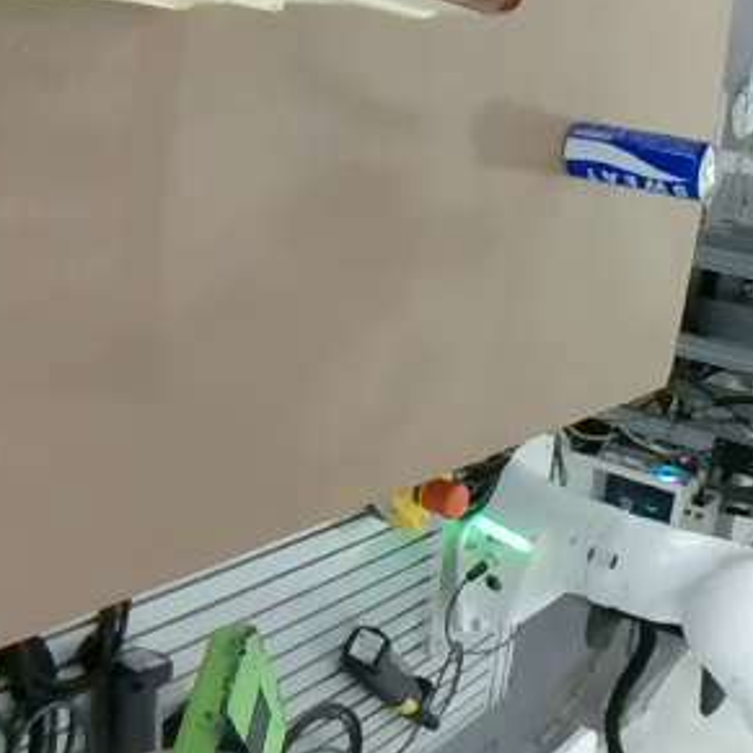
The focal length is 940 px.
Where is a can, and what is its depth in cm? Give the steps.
Position in the image: (622, 156)
Opposite edges: (564, 146), (715, 174)
Size in pixels = √((715 − 564)² + (174 − 146)²) = 154 px
Real size ≈ 13.3 cm
Depth = focal length × real size / size in pixels = 940 × 13.3 / 154 = 81.2 cm
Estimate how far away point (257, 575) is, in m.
0.828
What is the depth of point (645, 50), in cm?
89.6
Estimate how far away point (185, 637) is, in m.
0.767
